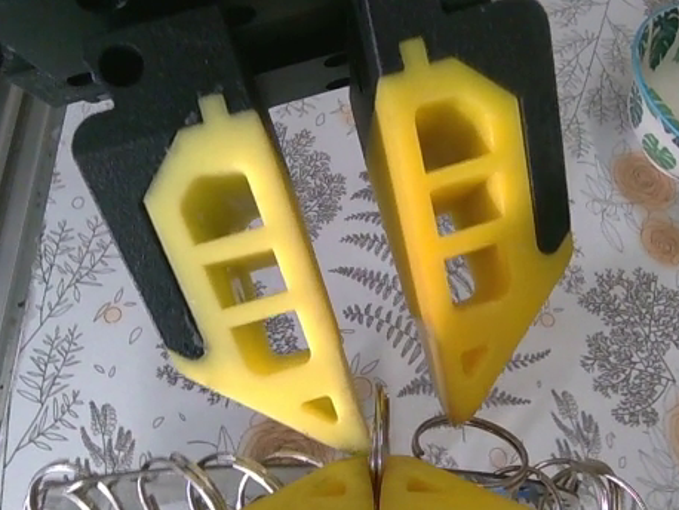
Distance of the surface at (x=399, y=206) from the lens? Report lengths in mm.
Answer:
I'd say 90 mm.
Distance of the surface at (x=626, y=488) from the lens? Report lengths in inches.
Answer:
Somewhere near 9.4 in.
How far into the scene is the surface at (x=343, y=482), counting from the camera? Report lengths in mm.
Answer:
80 mm, roughly.
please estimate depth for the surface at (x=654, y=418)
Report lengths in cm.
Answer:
26.1 cm or so.
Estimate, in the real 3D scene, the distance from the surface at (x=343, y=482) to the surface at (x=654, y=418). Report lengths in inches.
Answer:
It comes to 9.3 in.
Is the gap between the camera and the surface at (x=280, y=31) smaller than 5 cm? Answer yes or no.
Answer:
No.
